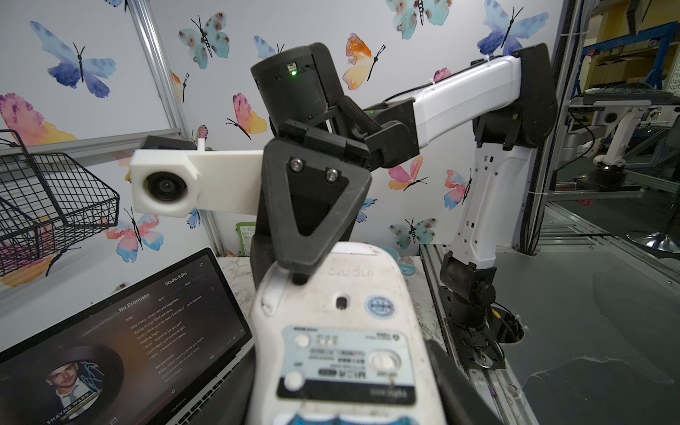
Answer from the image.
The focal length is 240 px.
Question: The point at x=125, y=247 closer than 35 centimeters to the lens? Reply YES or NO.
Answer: NO

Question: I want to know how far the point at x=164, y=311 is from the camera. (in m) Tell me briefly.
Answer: Along the camera's viewing axis, the point at x=164, y=311 is 0.388 meters out.

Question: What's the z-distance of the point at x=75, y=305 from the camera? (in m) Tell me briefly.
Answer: From where the picture was taken, the point at x=75, y=305 is about 0.474 meters away.

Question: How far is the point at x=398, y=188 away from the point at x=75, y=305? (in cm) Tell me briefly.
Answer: Straight-line distance, the point at x=398, y=188 to the point at x=75, y=305: 78.7 centimeters.

